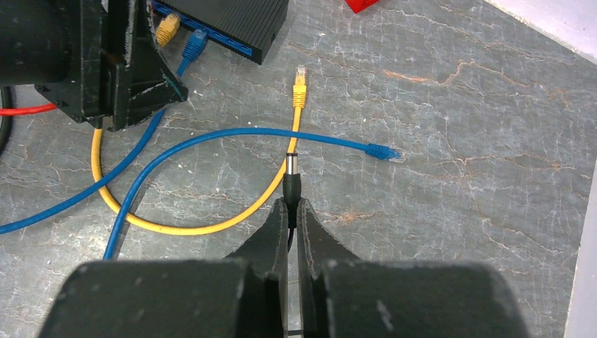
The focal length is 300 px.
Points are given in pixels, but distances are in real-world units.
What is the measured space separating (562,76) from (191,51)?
454 mm

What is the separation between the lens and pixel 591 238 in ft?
1.15

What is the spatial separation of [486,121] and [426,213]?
0.14 meters

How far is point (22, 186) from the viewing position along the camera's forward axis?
25.6 cm

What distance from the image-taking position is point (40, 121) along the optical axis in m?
0.27

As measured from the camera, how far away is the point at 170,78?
0.796 ft

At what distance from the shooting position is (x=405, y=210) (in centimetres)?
31.5

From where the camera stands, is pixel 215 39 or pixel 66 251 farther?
pixel 215 39

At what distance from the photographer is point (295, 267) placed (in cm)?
9.6

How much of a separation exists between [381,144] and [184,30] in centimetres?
23.5

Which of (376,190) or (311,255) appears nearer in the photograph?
(311,255)

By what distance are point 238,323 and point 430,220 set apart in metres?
0.32

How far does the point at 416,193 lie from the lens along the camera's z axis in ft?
1.05

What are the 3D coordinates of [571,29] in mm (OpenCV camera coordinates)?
(364, -187, 401)

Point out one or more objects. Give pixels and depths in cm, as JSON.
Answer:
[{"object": "loose blue plug", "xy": [380, 150], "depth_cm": 30.7}, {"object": "loose yellow plug", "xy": [300, 88], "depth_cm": 30.5}, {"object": "black barrel plug", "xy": [292, 172], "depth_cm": 13.5}, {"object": "switch", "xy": [231, 22], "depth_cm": 29.0}]

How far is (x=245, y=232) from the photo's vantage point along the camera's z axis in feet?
0.93

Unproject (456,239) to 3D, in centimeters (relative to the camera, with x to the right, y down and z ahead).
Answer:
(16.9, 7.4, 32.0)
